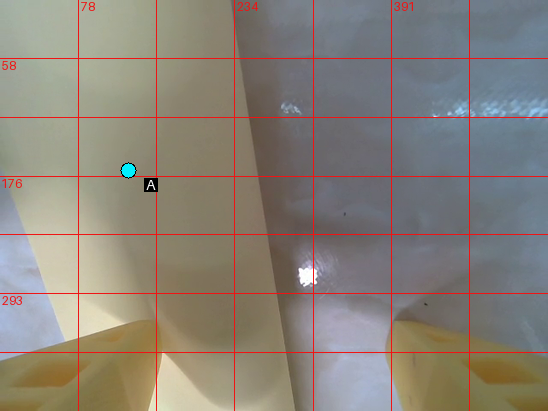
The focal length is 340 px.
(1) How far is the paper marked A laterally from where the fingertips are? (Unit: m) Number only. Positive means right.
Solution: -0.036
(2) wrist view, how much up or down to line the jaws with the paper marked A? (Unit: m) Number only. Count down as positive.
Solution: -0.045
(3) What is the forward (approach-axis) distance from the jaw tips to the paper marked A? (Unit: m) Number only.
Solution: 0.009
